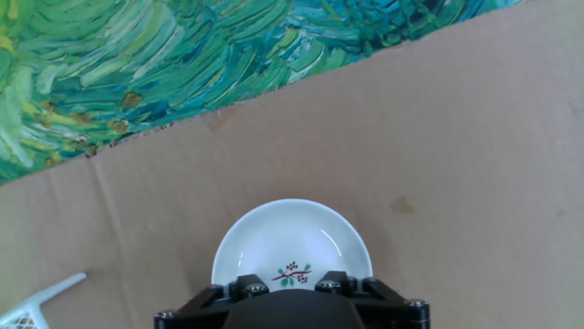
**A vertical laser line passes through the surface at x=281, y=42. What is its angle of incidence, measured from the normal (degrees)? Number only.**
1

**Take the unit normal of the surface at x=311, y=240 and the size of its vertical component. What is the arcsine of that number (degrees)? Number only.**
84

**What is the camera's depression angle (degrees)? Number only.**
89

